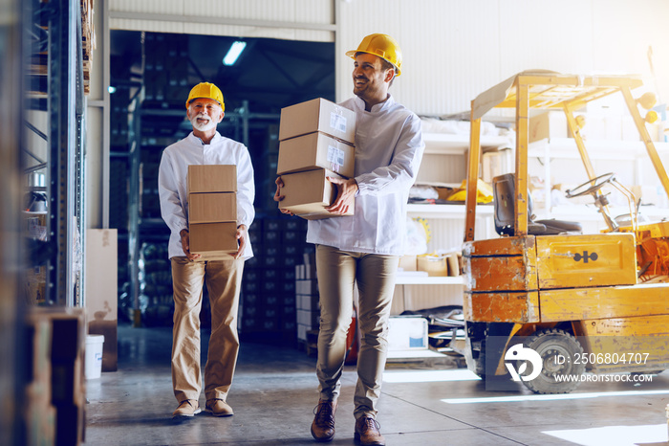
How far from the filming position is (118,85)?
14.1 meters

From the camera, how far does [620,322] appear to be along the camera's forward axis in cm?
469

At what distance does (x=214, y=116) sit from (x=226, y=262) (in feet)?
3.07

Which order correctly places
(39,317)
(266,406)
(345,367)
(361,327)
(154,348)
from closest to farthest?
(39,317) < (361,327) < (266,406) < (345,367) < (154,348)

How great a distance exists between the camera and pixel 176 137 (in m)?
12.6

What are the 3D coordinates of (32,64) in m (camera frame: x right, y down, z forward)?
(-1.88, -0.99, 4.09)

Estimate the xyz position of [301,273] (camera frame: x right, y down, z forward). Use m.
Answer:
(-0.42, 0.64, 8.32)

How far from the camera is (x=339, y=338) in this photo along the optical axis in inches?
132

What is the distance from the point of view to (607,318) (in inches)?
184

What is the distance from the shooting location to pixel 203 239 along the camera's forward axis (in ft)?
12.4

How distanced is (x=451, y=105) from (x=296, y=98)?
19.5 ft

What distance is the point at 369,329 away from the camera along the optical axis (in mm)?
3322

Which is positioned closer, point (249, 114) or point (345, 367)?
point (345, 367)

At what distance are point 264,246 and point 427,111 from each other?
3789 millimetres

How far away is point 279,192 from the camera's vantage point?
11.3 feet

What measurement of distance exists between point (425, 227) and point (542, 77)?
2.85 metres

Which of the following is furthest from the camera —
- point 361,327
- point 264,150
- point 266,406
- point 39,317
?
point 264,150

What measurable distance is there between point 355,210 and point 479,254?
1.85 metres

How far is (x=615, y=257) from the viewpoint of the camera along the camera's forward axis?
15.4 feet

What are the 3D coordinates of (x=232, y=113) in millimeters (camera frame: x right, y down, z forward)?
(-1813, -1949, 11688)

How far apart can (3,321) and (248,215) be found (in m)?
3.22

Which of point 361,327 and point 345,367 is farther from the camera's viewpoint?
point 345,367

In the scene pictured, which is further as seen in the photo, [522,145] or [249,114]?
[249,114]
